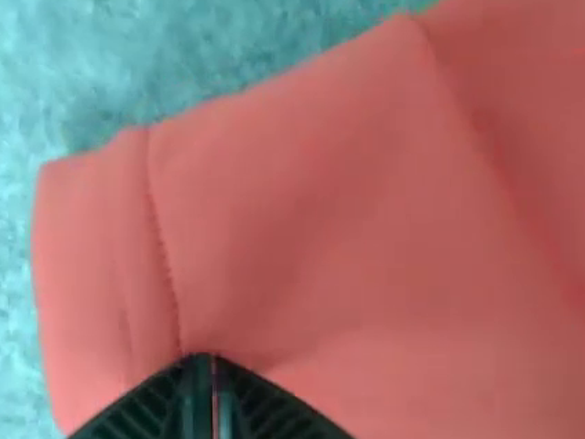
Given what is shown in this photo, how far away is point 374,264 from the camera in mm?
136

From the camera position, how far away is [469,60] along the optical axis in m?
0.134

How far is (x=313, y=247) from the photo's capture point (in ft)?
0.442

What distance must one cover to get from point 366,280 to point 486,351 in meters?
0.030

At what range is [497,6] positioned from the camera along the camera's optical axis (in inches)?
5.28

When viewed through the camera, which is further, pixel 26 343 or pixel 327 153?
pixel 26 343

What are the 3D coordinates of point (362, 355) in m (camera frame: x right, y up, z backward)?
(0.015, -0.030, -0.137)

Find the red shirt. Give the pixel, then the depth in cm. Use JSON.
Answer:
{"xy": [389, 235], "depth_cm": 13.5}

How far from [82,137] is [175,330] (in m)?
0.050

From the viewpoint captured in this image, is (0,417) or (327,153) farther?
(0,417)

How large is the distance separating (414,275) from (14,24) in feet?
0.344

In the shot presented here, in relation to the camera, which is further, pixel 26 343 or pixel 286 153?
pixel 26 343

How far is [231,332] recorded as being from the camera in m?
0.136

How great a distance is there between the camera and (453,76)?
0.439 feet

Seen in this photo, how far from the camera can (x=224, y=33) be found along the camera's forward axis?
14.1cm

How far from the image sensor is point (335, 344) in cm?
13.7

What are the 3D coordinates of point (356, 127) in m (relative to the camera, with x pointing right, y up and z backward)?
(0.013, 0.019, -0.133)

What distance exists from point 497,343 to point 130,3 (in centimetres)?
10.9
